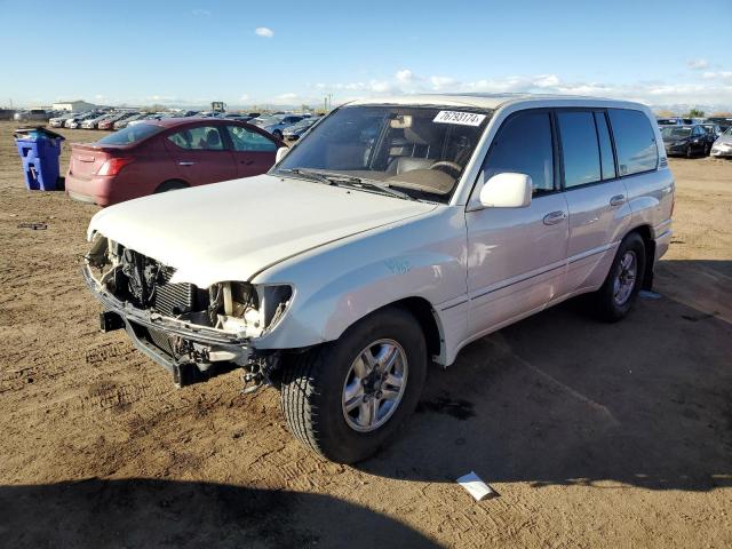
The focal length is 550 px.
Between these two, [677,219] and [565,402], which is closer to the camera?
[565,402]

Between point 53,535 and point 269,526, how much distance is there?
0.97 meters

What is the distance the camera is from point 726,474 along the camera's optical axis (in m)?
3.12

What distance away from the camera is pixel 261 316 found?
2498 millimetres

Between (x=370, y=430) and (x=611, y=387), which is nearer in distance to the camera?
(x=370, y=430)

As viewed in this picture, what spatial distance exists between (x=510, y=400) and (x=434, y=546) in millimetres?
1476

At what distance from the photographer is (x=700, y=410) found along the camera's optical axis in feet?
12.4

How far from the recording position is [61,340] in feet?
14.5

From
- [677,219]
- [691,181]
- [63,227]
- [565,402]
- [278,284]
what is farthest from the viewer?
[691,181]

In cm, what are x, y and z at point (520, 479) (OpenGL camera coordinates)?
(84, -112, -300)

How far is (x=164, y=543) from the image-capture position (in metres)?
2.48

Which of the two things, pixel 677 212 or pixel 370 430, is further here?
pixel 677 212

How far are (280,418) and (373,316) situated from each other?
3.67ft

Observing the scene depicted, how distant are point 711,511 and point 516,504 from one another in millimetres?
1005

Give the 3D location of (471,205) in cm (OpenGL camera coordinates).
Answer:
(63, 41, -326)

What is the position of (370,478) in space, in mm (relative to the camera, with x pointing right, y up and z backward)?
(22, -1101, -2973)

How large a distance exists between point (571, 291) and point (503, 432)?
5.03 ft

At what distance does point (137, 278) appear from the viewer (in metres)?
3.05

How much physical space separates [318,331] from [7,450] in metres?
1.99

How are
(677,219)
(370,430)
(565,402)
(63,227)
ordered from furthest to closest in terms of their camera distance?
(677,219) → (63,227) → (565,402) → (370,430)

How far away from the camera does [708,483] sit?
3.04m

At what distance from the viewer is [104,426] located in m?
3.31

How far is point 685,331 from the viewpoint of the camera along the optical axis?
5125mm
